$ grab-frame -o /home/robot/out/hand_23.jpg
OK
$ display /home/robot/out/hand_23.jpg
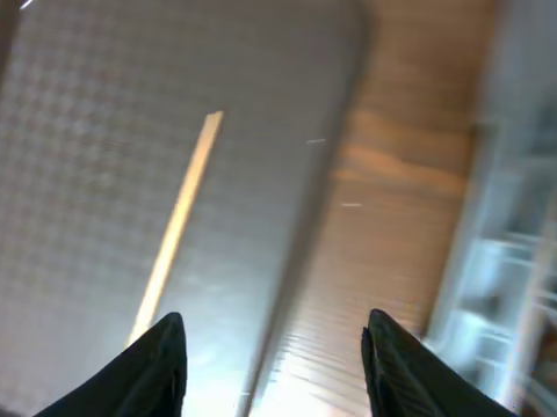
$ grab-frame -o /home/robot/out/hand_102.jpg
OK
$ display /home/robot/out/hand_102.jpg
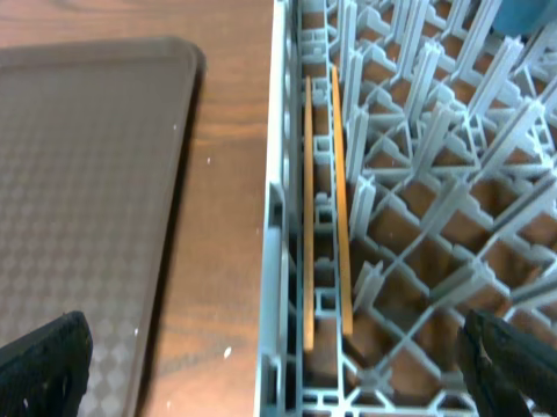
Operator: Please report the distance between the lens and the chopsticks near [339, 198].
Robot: 29.6 centimeters.
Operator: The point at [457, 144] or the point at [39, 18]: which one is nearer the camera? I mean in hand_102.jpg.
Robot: The point at [457, 144].
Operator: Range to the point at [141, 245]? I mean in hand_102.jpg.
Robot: 32.1 centimeters.
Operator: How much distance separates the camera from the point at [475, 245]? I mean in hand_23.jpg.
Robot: 22.6 centimeters.
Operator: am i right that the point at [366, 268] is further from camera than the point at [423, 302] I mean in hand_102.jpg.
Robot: No.
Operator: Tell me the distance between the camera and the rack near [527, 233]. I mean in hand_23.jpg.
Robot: 24.2 centimeters.
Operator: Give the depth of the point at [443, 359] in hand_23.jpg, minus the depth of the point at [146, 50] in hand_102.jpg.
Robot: -19.1 centimeters.
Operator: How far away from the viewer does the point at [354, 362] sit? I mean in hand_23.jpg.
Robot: 27.1 centimeters.
